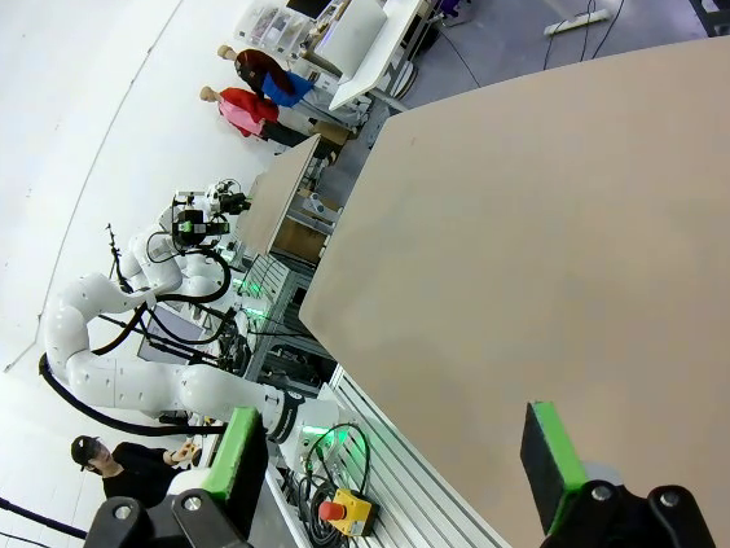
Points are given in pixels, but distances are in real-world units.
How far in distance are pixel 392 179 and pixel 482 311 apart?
1.685 feet

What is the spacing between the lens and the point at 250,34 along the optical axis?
4583 millimetres

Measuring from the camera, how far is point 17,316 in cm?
427.0

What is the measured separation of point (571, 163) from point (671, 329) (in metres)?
0.271

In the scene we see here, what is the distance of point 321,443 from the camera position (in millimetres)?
1047

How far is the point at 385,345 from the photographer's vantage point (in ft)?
2.538

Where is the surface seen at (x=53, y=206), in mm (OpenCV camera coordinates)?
(-3364, -745, 4274)

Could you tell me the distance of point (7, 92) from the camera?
3.750m

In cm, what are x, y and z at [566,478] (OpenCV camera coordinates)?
(5.3, 5.3, 10.7)

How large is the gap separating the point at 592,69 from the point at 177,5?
5.246 m

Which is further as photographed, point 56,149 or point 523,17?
point 56,149

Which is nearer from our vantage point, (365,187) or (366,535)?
(366,535)

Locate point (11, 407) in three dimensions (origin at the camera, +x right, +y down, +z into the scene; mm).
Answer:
(-3125, 1140, 3179)

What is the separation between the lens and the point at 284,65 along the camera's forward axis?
4.878 m

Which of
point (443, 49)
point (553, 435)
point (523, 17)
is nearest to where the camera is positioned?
point (553, 435)

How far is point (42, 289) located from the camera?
4369mm

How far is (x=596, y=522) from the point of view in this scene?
0.090 m

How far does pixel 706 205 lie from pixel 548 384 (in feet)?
0.792

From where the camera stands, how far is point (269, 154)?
5244mm

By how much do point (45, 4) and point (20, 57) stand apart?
0.657 meters

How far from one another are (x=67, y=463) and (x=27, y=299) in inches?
88.69

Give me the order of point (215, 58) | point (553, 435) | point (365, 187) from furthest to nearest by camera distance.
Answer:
point (215, 58), point (365, 187), point (553, 435)

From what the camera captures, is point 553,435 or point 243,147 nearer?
point 553,435
